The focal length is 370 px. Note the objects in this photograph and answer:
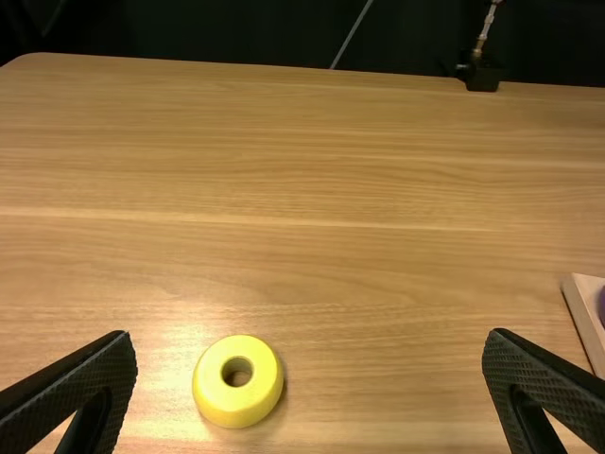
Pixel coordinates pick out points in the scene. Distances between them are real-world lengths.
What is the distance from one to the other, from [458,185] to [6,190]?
16.29 inches

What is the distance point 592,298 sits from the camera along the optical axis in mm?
245

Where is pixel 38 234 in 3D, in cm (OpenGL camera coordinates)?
(-20.6, -0.7, -28.2)

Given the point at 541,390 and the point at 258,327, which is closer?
the point at 541,390

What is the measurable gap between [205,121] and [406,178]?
23.6 cm

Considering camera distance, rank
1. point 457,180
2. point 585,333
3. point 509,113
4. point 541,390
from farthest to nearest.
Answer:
1. point 509,113
2. point 457,180
3. point 585,333
4. point 541,390

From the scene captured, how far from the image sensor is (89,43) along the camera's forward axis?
23.03 inches

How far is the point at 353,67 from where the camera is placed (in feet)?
1.97

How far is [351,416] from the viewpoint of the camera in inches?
7.83

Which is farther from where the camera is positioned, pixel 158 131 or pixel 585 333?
pixel 158 131

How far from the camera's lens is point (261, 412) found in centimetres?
18.5

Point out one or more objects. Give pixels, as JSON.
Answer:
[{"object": "yellow ring", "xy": [238, 416]}]

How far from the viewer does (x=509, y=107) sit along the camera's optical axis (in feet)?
1.68

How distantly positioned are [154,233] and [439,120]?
366 millimetres

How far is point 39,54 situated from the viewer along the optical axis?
0.54 meters

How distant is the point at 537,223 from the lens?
0.33 meters

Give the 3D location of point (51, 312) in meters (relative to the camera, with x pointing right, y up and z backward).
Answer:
(-0.162, -0.056, -0.233)

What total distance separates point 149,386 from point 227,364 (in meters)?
0.05
